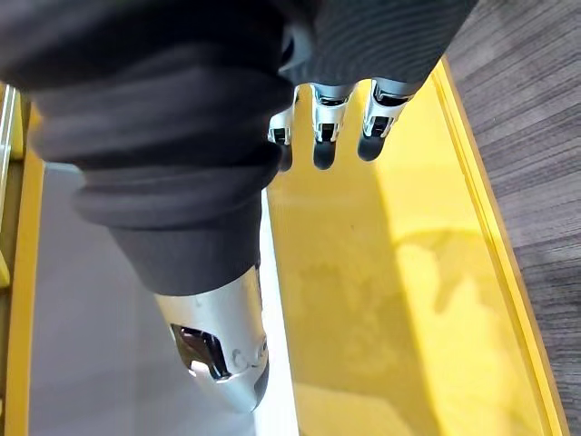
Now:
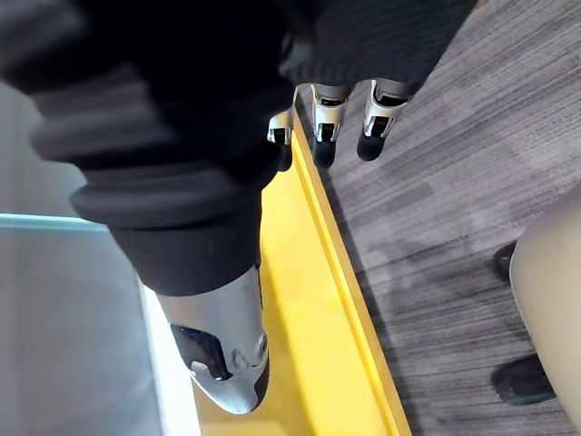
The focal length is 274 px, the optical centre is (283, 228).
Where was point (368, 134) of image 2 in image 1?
on the gripper
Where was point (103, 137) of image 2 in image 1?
on the gripper
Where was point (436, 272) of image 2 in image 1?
out of view
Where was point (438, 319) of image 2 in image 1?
out of view
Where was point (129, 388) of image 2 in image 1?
hidden
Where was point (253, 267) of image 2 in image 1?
on the gripper
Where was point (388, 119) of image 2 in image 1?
on the gripper
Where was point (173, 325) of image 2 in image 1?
on the gripper
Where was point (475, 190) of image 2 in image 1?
out of view
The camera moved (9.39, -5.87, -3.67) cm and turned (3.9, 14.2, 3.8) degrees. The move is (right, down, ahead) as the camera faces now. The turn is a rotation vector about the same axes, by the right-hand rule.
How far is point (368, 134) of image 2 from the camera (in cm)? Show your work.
Match in image 1: it moves with the camera, so can't triangulate
Depth by eye: about 16.0 cm
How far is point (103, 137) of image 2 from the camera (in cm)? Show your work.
Match in image 1: it moves with the camera, so can't triangulate
Depth by eye: about 4.4 cm
